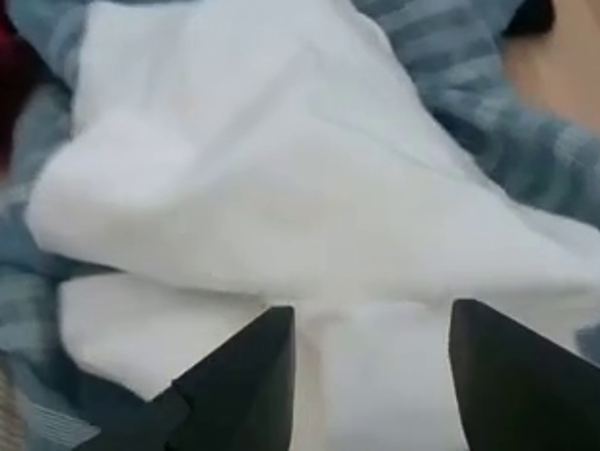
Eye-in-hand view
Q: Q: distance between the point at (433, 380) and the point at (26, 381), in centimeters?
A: 11.5
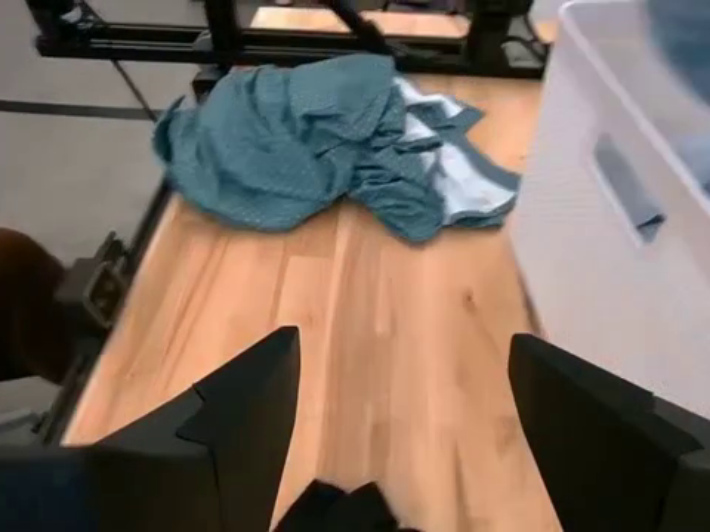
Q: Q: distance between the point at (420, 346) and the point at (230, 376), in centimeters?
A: 34.1
